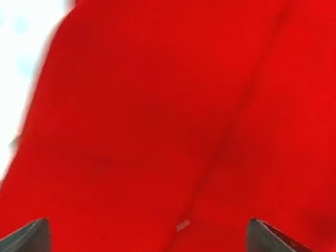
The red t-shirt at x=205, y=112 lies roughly 10.1 cm from the fingertips.
